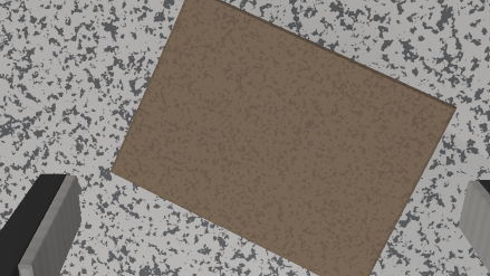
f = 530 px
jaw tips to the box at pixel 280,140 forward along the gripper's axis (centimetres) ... 2.7
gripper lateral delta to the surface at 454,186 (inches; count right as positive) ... 3.4
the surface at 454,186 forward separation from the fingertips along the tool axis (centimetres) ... 10.1
